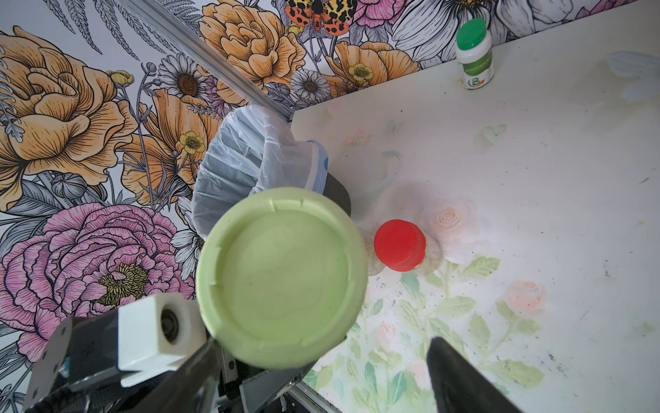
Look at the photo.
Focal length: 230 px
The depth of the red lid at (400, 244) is 329 millimetres.
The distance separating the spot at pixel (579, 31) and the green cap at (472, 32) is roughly 169 millimetres.
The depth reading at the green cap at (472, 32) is 370 millimetres.
